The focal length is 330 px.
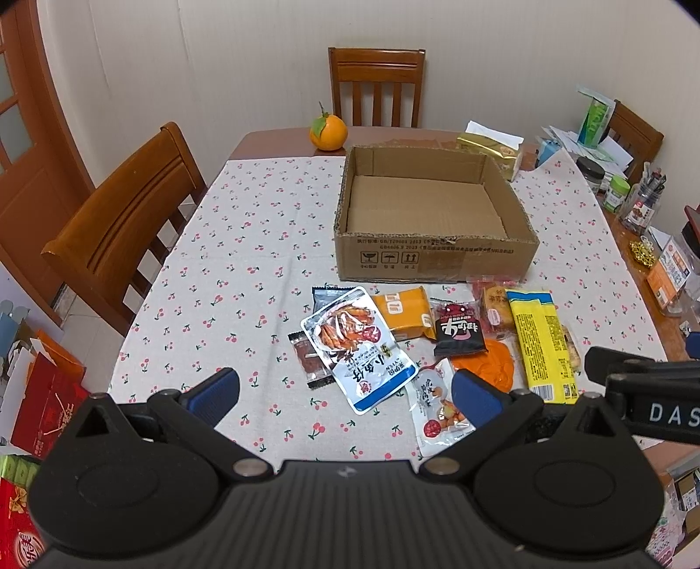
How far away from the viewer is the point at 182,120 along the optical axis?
1284 mm

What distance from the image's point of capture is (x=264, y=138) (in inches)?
28.02

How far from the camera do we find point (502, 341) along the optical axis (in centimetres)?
35.0

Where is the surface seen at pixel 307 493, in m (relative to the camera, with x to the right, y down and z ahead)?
(-0.007, 0.037, 0.051)

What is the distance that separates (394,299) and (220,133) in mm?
1429

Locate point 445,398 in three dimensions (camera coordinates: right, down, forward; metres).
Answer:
(0.096, 0.101, 0.295)

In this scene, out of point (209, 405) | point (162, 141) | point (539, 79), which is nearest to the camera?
point (209, 405)

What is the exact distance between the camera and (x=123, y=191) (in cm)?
44.4

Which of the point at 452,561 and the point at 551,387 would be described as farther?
the point at 551,387

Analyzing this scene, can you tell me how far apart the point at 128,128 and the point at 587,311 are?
197.7cm

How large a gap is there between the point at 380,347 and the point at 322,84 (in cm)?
127.6

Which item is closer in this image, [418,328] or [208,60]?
[418,328]

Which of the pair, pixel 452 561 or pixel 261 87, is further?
pixel 261 87

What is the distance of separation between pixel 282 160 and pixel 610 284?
65.7 cm

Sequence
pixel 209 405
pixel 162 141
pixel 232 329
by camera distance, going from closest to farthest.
1. pixel 209 405
2. pixel 232 329
3. pixel 162 141

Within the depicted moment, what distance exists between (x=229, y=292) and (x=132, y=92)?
5.011 feet

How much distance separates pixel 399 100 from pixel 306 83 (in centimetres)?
40.4

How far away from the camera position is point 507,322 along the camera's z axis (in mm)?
344

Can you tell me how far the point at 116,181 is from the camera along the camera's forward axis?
16.91 inches

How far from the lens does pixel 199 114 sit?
4.157ft

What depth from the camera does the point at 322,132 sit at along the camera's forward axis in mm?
605

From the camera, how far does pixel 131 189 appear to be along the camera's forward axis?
461 mm

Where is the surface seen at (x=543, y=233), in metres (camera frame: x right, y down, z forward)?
(0.332, -0.101, 0.471)
